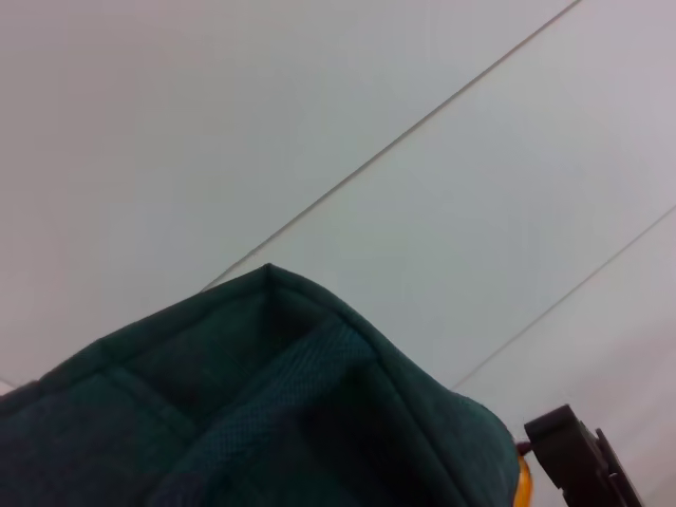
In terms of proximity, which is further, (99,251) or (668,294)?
(668,294)

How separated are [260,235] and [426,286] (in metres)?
0.21

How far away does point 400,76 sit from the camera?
0.46 m

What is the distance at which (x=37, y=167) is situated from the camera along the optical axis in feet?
1.23

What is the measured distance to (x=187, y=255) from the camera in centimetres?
46.0

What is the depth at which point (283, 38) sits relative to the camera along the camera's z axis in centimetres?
40.1

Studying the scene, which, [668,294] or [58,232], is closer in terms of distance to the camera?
[58,232]

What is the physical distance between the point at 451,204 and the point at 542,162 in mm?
101

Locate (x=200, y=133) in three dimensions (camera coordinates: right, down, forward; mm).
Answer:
(-83, -78, 410)

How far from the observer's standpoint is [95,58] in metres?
0.36

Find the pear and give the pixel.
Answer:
(522, 482)

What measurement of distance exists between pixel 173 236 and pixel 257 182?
0.226 feet

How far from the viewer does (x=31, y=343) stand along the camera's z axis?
0.44 meters

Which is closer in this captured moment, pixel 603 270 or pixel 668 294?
pixel 603 270

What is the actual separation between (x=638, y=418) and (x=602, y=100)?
76.5cm

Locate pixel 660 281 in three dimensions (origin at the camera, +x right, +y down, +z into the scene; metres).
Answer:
(0.441, 0.034, 0.871)

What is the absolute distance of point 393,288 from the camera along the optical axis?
0.60 meters

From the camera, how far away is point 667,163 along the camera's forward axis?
704mm
